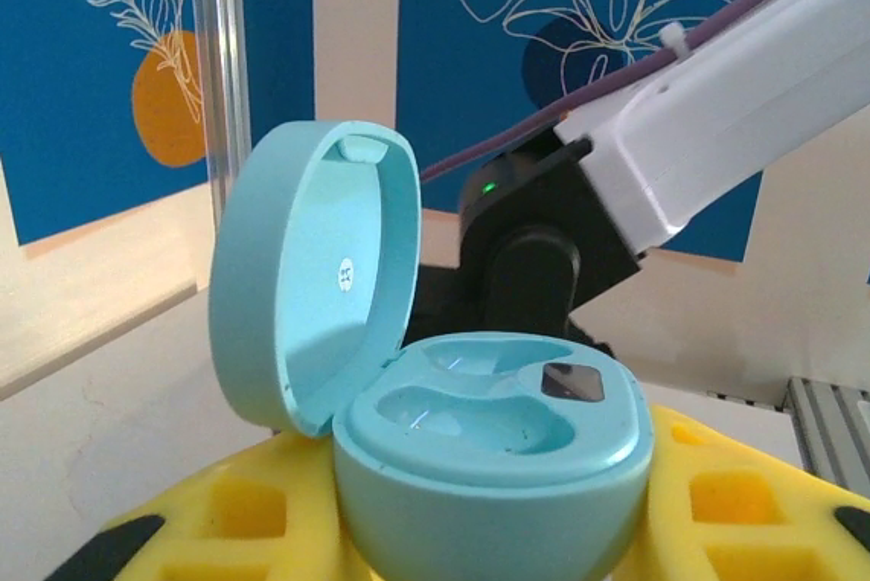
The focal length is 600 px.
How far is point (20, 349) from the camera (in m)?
0.573
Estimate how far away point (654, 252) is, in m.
0.678
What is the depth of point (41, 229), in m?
0.576
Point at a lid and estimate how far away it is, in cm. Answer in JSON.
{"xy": [316, 255], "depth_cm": 9.4}
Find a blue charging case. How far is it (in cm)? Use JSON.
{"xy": [492, 450], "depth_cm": 7.6}
